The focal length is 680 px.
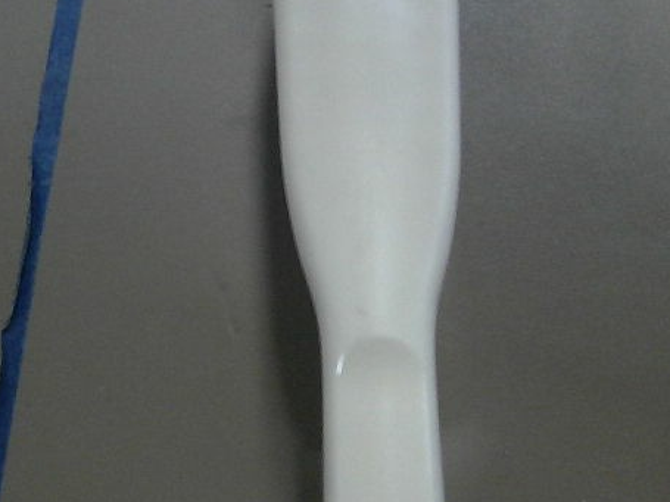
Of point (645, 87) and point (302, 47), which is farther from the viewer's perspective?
point (645, 87)

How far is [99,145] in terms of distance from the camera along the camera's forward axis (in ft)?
0.788

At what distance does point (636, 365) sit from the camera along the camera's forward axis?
0.731 feet

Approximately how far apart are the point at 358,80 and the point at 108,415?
0.152m

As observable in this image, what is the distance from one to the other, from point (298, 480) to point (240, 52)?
0.488 feet

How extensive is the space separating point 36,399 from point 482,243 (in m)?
0.165

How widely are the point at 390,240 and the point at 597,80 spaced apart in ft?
0.367

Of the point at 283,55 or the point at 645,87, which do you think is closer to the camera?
the point at 283,55

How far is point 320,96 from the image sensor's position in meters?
0.163

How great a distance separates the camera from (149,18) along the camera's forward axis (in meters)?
0.239

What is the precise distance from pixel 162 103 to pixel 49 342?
9.4 centimetres

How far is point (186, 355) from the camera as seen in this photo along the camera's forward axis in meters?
0.237

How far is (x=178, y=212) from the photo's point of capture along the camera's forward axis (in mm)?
237

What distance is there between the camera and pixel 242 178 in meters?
0.235

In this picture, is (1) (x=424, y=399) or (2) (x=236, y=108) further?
(2) (x=236, y=108)

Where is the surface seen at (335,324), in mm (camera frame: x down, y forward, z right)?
(17, 158, 0)

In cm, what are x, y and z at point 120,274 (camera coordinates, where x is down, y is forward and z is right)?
(0.8, 23.9, -7.6)

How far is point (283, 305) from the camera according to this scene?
0.233m

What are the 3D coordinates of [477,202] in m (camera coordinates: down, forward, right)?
(-0.016, 0.228, 0.048)

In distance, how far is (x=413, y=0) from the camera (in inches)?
6.44

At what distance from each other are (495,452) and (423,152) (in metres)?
0.115
